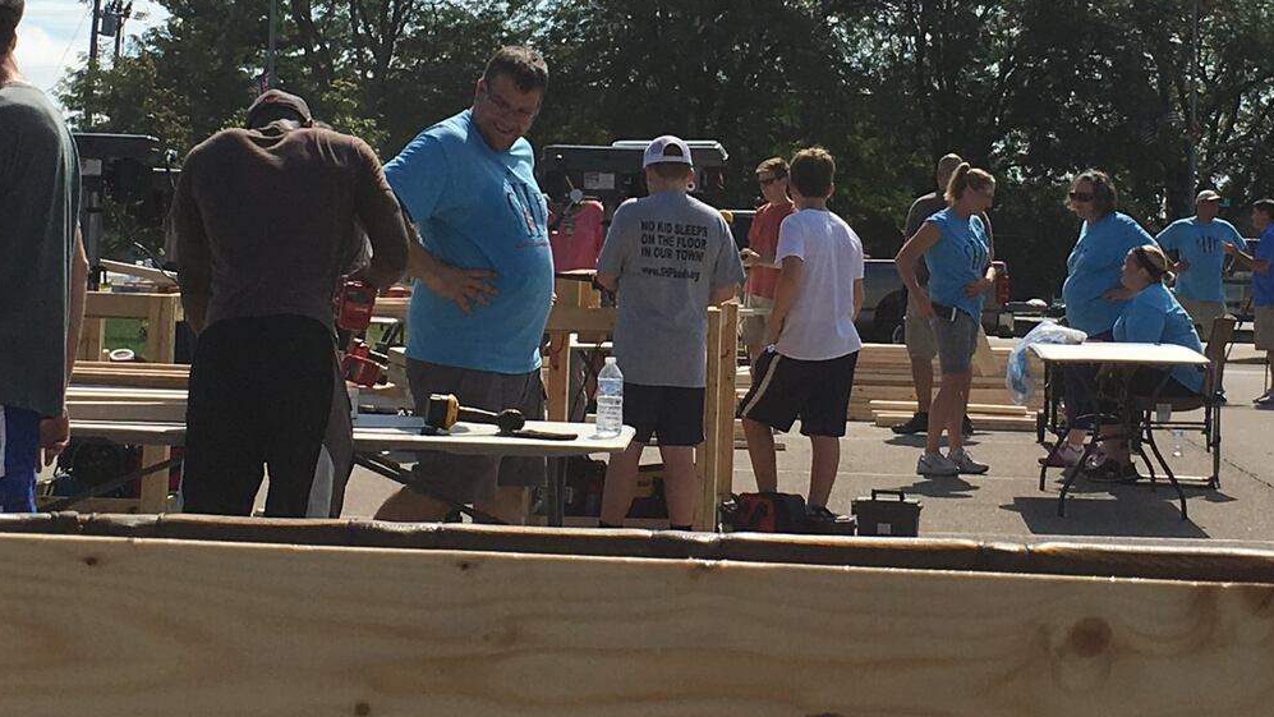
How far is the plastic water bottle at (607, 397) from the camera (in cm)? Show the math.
Endpoints: (608, 357), (608, 437)
Actual size ≈ 26.2 cm
Apparent size = 437 - 357 = 80 px
Focal length ≈ 1980 px
Distance = focal length · actual size / apparent size = 1980 · 26.2 / 80 = 648.5 cm
